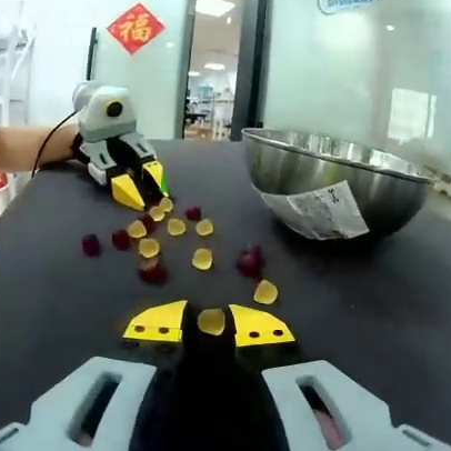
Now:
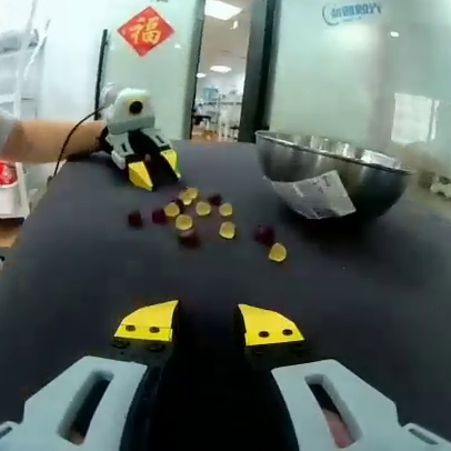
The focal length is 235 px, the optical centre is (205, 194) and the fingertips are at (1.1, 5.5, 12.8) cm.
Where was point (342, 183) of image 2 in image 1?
[354, 199]
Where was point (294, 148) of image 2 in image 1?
[289, 150]
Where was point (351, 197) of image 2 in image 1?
[364, 215]
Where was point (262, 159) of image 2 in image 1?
[249, 163]
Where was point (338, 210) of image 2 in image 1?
[346, 231]
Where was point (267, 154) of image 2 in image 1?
[255, 158]
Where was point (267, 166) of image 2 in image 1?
[255, 171]
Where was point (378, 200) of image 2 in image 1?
[395, 217]
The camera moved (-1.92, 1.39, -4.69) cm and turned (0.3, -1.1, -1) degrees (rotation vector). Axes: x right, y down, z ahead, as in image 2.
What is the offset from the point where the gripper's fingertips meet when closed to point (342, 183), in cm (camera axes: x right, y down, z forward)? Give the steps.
Match in image 1: (354, 199)
Lens distortion: too large to triangulate
Estimated depth ≈ 17.7 cm
Right of the camera ≈ 11.7 cm
Down from the camera ≈ -0.9 cm
From the fingertips = (right, down, depth) − fingertips = (11.7, -0.9, 17.7) − (1.1, 5.5, 12.8) = (10.6, -6.4, 4.9) cm
Is that point where the fingertips would close? no
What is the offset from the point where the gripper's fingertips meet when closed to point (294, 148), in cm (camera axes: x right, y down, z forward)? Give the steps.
Match in image 1: (289, 150)
Lens distortion: small
Without the rotation = (289, 150) rotated by (-0.3, 1.1, 1) degrees = (295, 152)
Disparity in y = 152 − 148 = 4 px, too small to triangulate
Estimated depth ≈ 20.1 cm
Right of the camera ≈ 8.1 cm
Down from the camera ≈ -4.2 cm
From the fingertips = (right, down, depth) − fingertips = (8.1, -4.2, 20.1) − (1.1, 5.5, 12.8) = (7.0, -9.7, 7.3) cm
Is that point where the fingertips would close? no
